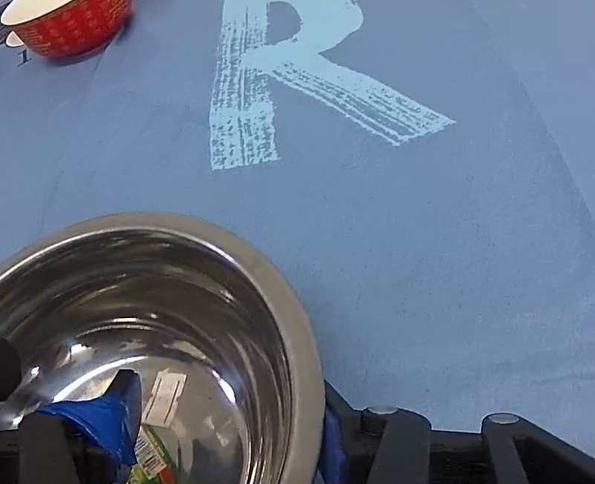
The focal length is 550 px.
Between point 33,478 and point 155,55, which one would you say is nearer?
point 33,478

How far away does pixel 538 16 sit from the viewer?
11.56 inches

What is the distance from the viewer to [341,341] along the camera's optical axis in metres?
0.19

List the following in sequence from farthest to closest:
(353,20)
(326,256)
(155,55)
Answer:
(155,55), (353,20), (326,256)

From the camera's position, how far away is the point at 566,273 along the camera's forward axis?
18.6 centimetres

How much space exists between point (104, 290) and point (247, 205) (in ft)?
0.28

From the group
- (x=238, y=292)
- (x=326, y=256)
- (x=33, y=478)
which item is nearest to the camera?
(x=33, y=478)

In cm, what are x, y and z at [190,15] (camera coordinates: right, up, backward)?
(-7.7, 17.1, -38.9)

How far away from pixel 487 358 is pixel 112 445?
0.12 metres

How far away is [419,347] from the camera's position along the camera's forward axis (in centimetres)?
18.3

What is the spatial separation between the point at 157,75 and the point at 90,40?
0.08m

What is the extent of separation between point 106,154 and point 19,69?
0.20 m

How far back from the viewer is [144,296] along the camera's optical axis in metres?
0.17

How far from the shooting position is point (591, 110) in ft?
0.77

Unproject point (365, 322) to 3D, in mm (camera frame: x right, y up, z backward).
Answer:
(24, -28, -194)

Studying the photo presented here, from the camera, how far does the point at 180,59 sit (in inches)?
13.66

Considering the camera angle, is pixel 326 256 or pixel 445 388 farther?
pixel 326 256

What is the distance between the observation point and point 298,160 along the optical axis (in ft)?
0.84

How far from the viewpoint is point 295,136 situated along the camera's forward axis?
0.879 feet

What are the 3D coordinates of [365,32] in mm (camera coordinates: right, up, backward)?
(43, 126, -316)

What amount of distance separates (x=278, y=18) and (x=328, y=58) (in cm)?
7.2

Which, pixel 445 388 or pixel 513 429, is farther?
pixel 445 388
